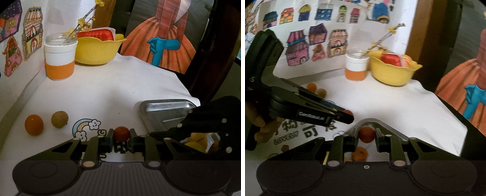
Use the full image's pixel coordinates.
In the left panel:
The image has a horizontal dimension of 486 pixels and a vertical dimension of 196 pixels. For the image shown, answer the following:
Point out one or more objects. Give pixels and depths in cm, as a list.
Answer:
- yellow bowl (96, 49): 27.3 cm
- tray (162, 108): 25.5 cm
- orange fruit (34, 126): 12.3 cm
- small red fruit (121, 132): 15.7 cm
- brownish-green fruit (59, 119): 14.6 cm

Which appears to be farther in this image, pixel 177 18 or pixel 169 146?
pixel 177 18

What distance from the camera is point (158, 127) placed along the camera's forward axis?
0.209 meters

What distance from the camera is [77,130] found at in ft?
0.539

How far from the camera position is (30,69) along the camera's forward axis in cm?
15.9

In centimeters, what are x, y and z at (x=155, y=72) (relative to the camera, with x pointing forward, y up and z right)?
(42.4, 12.8, 13.8)

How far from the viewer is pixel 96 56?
0.296m

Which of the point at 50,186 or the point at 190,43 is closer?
the point at 50,186

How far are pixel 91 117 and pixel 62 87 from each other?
0.353 feet

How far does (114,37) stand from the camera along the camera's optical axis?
11.66 inches

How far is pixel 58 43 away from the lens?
184 mm

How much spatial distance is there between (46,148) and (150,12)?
791mm

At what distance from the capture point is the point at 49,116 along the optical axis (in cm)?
16.5

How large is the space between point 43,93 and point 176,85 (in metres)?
0.430

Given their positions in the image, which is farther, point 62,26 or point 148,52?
point 148,52

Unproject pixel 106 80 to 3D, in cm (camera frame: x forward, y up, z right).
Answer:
(29.4, 6.6, -3.9)

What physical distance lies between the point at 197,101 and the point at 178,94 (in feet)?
0.265

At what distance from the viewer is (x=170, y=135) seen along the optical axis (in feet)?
0.445
